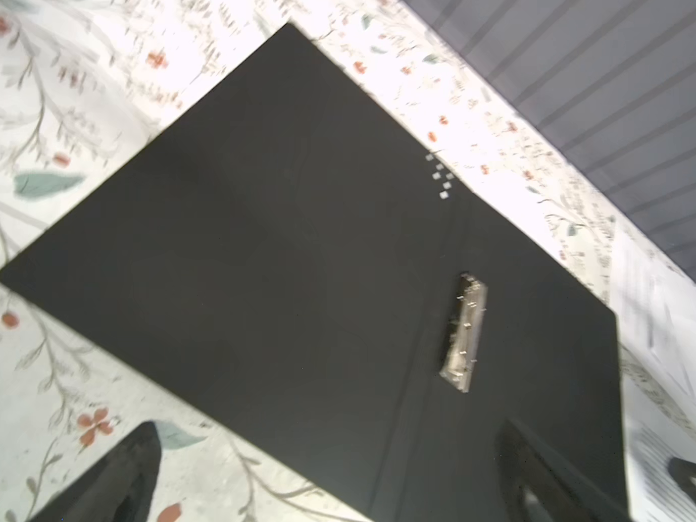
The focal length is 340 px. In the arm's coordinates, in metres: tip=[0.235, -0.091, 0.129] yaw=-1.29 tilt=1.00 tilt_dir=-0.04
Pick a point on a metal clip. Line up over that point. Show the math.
Metal clip: pixel (463, 343)
Spot straight below the gripper: (230, 436)
Offset right in the picture ~ 0.186 m
Offset up in the picture ~ 0.062 m
Picture right, in the arm's axes = (cos(yaw), sin(yaw)) = (cos(-1.29), sin(-1.29)) = (0.277, -0.961)
Picture up, in the arm's axes = (-sin(yaw), cos(yaw)) = (0.961, 0.277)
Move = offset right * picture right + offset up * picture up = 0.186 * (0.277, -0.961) + 0.062 * (0.961, 0.277) = (0.111, -0.162) m
Goal = tip + move = (0.235, -0.091) + (0.111, -0.162) = (0.346, -0.253) m
Length of the move = sqrt(0.111**2 + (-0.162)**2) = 0.196 m
Lined up before the move (within 0.02 m)? 0.196 >= 0.02, so no
